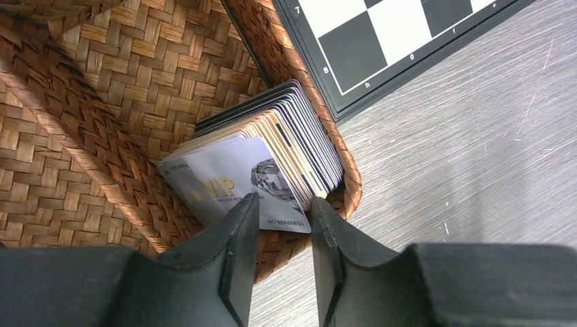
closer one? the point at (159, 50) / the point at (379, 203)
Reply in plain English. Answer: The point at (159, 50), it seems.
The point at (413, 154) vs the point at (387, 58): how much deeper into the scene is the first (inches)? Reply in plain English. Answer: The point at (413, 154) is 2.7 inches farther back.
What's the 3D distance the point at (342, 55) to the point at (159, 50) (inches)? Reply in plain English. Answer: About 4.3 inches, straight-line.
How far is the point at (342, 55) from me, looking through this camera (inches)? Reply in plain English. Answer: Roughly 6.8 inches.
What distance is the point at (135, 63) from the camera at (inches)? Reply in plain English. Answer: That's 6.8 inches.
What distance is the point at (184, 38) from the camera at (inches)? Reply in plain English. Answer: Around 7.0 inches.
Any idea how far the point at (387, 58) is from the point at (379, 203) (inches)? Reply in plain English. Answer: Best guess: 4.8 inches.
